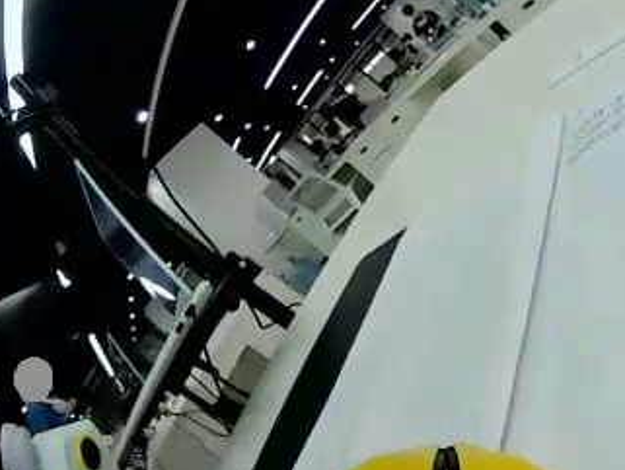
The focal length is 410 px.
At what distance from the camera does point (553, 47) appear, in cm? 41.6 cm.
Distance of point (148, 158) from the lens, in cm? 475.3 cm.
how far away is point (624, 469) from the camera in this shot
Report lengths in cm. 6.1 cm.
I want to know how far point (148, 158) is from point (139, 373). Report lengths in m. 3.987 m.
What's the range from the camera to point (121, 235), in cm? 53.3 cm.
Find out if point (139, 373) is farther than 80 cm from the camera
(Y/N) Y.
